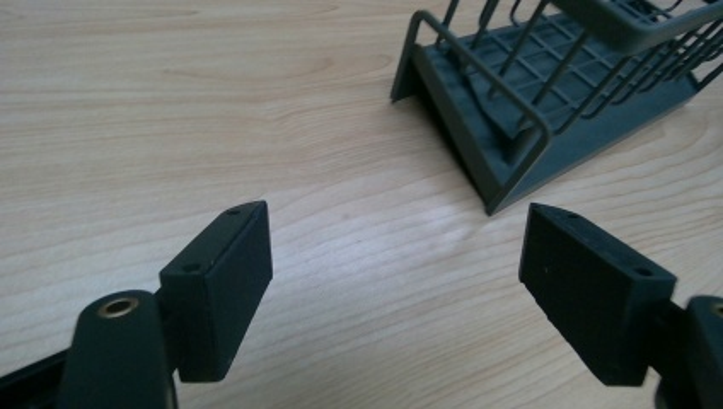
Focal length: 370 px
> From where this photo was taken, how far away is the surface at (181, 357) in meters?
~0.067 metres
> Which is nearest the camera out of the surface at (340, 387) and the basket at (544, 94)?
The surface at (340, 387)
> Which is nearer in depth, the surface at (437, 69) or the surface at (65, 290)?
The surface at (65, 290)
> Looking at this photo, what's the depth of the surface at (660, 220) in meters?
~0.217 metres
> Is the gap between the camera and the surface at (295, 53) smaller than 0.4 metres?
Yes
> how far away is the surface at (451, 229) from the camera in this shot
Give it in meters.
~0.189 metres
